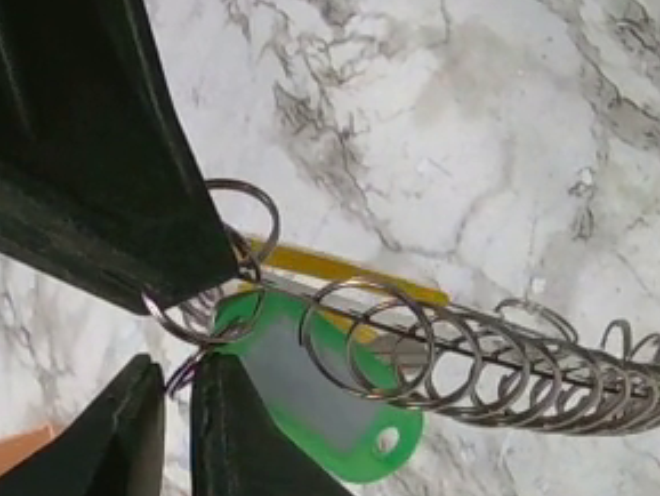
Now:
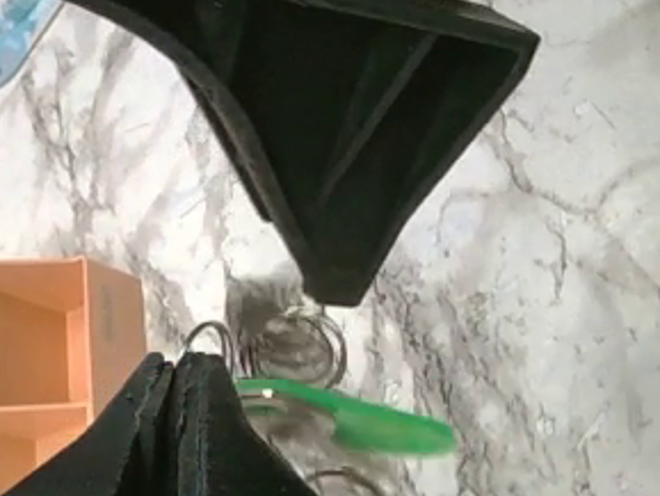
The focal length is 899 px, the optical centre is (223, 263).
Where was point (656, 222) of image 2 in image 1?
[505, 245]
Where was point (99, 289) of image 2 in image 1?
hidden
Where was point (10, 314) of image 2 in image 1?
out of view
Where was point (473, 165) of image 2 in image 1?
[350, 241]
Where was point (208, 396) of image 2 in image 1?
on the gripper
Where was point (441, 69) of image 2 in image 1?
moved
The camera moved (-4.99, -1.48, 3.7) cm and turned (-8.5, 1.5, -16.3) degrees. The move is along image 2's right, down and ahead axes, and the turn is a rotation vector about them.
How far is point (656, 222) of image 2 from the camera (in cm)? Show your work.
Match in image 1: (505, 245)
Lens distortion: small
Corrected for the turn = (505, 245) rotated by (8.5, -1.5, 16.3) degrees = (494, 190)
Parallax in x = 494 - 656 = -162 px
Pixels from centre = 494 - 223 = 271 px
Depth = (focal length × move right - pixels from centre × move ahead) / parallax = (899 × (-4.99) - 271 × 3.7) / (-162) = (-4486.01 - 1002.7) / (-162) = -5488.71 / (-162) = 33.9 cm
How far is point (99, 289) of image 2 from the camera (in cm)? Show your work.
Match in image 1: hidden, so can't triangulate
Depth ≈ 47.7 cm
